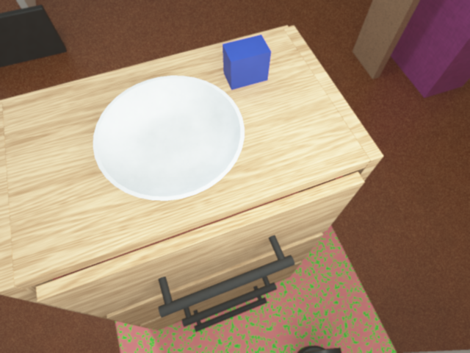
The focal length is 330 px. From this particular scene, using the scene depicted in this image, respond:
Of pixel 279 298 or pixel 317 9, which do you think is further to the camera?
pixel 317 9

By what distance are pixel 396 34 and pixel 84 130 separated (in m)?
1.696

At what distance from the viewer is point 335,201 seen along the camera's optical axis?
322 millimetres

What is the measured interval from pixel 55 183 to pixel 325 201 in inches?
9.53

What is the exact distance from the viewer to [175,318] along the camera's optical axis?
611 millimetres

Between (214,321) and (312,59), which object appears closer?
(312,59)

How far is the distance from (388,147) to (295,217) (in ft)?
4.935

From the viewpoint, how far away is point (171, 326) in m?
0.674

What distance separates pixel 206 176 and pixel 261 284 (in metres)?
0.433

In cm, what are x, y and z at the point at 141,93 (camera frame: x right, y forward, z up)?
(-8.7, 30.3, 7.7)

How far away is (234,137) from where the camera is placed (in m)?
0.282

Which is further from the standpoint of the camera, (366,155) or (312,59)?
(312,59)

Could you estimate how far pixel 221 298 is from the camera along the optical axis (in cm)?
60.7

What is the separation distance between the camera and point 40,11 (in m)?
1.694

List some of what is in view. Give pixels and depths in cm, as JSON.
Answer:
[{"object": "block", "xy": [246, 62], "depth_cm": 30.6}]

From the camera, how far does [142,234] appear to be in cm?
26.2

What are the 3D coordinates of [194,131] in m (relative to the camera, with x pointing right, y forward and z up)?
(-0.037, 0.303, 0.042)

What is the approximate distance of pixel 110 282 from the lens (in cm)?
28.1
